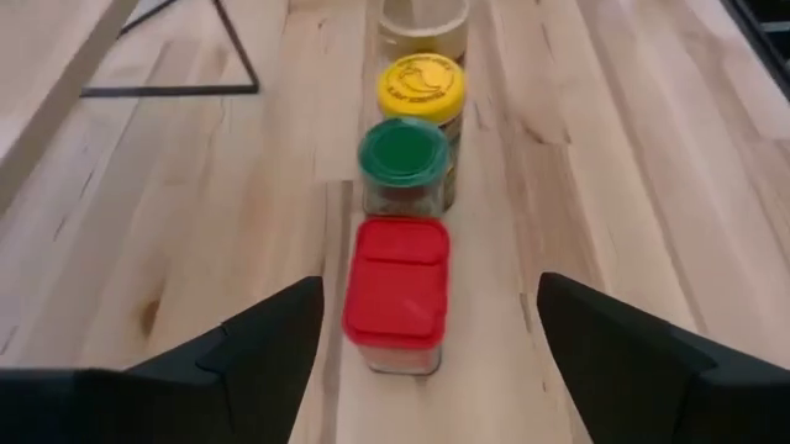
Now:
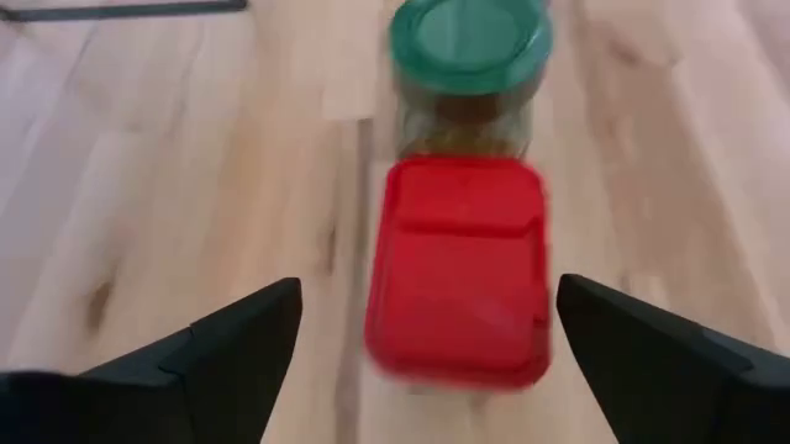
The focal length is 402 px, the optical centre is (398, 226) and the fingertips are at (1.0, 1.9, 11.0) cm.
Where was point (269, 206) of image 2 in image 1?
[275, 243]
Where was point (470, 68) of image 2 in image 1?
[402, 172]
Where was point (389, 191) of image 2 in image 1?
[358, 238]
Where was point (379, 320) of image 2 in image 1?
[351, 313]
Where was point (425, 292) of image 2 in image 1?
[377, 297]
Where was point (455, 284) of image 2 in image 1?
[395, 292]
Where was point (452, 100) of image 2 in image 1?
[392, 189]
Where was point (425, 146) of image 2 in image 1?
[380, 211]
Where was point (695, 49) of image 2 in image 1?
[583, 136]
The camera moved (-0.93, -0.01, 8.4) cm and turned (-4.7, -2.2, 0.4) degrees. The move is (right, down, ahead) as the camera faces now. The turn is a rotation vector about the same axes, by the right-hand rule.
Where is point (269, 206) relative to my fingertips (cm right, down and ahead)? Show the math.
Same point in image 1: (275, 243)
Lens distortion: small
Without the rotation = (275, 243) rotated by (4.7, 2.2, -0.4) degrees = (292, 211)
Disparity in x = 292 - 269 = 23 px
Pixels from centre = 292 - 398 = -106 px
Depth = (focal length × move right - pixels from centre × move ahead) / disparity = (402 × (-0.93) - (-106) × 8.4) / 23 = (-373.86 - (-890.4)) / 23 = 516.54 / 23 = 22.5 cm
Right of the camera = (x - centre x) × depth / focal length = (269 - 398) × 22.5 / 402 = -7.2 cm
Down from the camera = (y - centre y) × depth / focal length = (206 - 226) × 22.5 / 402 = -1.1 cm
Offset = (right, down, depth) - fingertips = (-7.2, -1.1, 22.5) - (1.0, 1.9, 11.0) = (-8.2, -3.0, 11.5) cm
If I closed now, would that point be between the fingertips? no
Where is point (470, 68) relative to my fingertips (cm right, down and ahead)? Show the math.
Same point in image 1: (402, 172)
Lens distortion: small
Without the rotation = (402, 172) rotated by (4.7, 2.2, -0.4) degrees = (417, 138)
Disparity in y = 138 - 68 = 70 px
Pixels from centre = 138 - 226 = -88 px
Depth = (focal length × move down - pixels from centre × move ahead) / disparity = (402 × (-0.01) - (-88) × 8.4) / 70 = (-4.02 - (-739.2)) / 70 = 735.18 / 70 = 10.5 cm
Right of the camera = (x - centre x) × depth / focal length = (470 - 398) × 10.5 / 402 = 1.9 cm
Down from the camera = (y - centre y) × depth / focal length = (68 - 226) × 10.5 / 402 = -4.1 cm
Offset = (right, down, depth) - fingertips = (1.9, -4.1, 10.5) - (1.0, 1.9, 11.0) = (0.9, -6.0, -0.5) cm
If I closed now, would that point be between the fingertips? no
